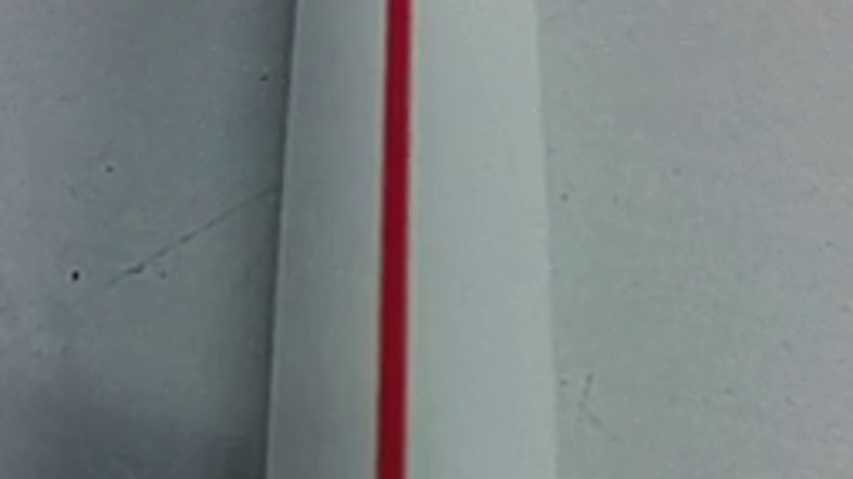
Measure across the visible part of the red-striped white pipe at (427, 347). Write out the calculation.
Physical span ≈ 2.6 cm
Opposite edges: (274, 347), (551, 347)
Span in the image = 551 - 274 = 277 px
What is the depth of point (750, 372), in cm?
11.1
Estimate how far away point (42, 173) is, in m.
0.13
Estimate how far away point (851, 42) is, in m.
0.12
